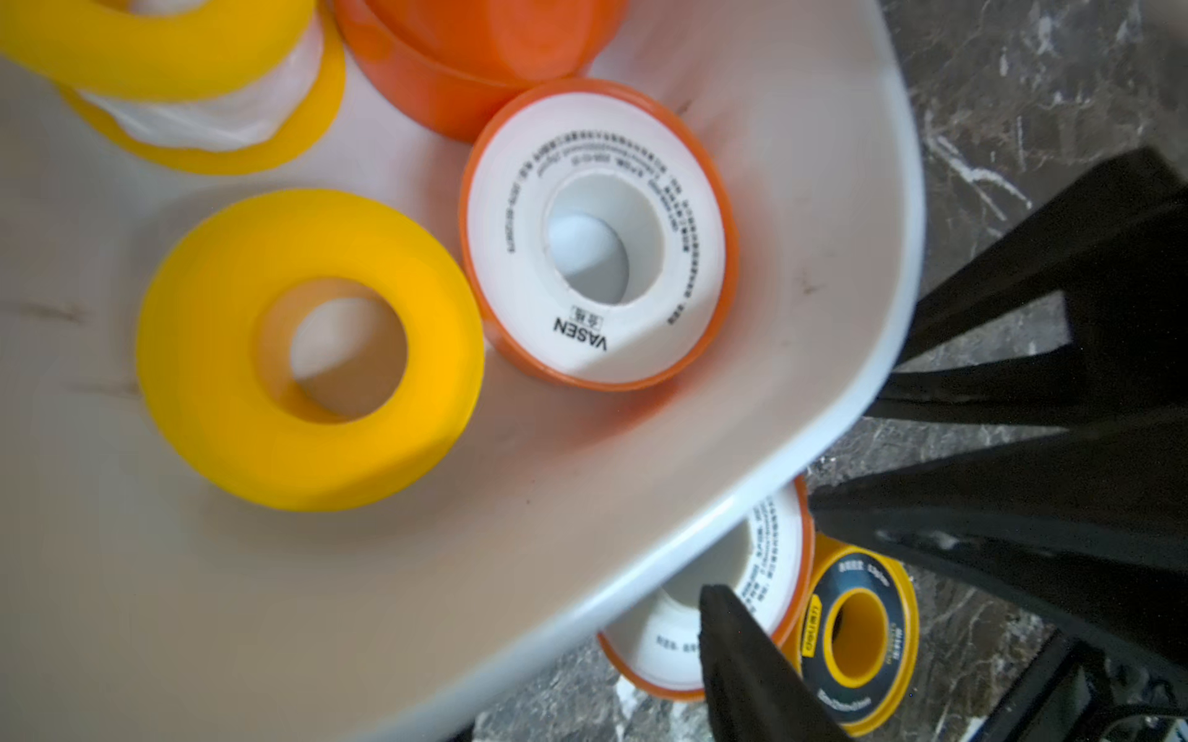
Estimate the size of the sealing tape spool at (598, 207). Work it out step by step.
Actual size ≈ 7.1 cm
Opposite edges: (598, 80), (598, 389)
Size in the image = 389 - 80 = 309 px
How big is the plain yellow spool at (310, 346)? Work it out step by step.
Actual size ≈ 5.7 cm
Opposite edges: (310, 190), (310, 510)
Size in the image = 510 - 190 = 320 px
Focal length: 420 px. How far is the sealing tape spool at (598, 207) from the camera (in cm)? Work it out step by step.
Distance from the camera = focal length · actual size / size in the image = 420 · 7.1 / 309 = 9.7 cm
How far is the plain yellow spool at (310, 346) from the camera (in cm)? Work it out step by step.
Distance from the camera = focal length · actual size / size in the image = 420 · 5.7 / 320 = 7.5 cm
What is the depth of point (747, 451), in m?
0.071
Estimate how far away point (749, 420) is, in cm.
7.9
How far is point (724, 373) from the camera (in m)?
0.099
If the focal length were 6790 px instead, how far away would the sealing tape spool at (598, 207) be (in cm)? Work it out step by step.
Distance from the camera = focal length · actual size / size in the image = 6790 · 7.1 / 309 = 156.0 cm
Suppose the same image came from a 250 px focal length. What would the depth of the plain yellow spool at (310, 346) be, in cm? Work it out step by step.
Distance from the camera = focal length · actual size / size in the image = 250 · 5.7 / 320 = 4.5 cm
